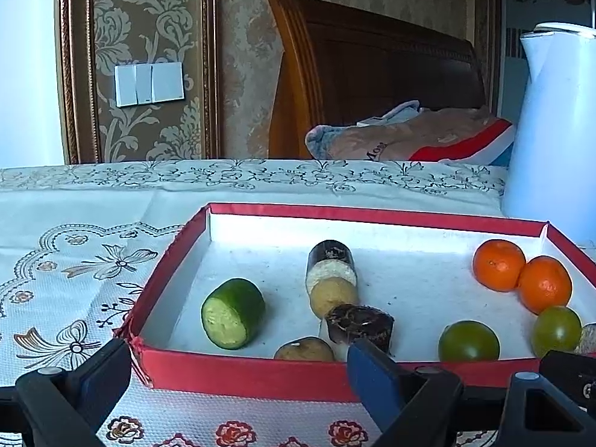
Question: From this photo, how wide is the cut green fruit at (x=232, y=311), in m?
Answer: 0.040 m.

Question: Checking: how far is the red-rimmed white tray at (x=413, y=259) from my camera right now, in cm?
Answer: 35.6 cm.

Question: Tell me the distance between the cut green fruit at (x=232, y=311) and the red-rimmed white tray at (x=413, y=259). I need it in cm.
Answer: 18.5 cm.

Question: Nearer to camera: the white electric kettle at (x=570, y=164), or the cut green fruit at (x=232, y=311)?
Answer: The cut green fruit.

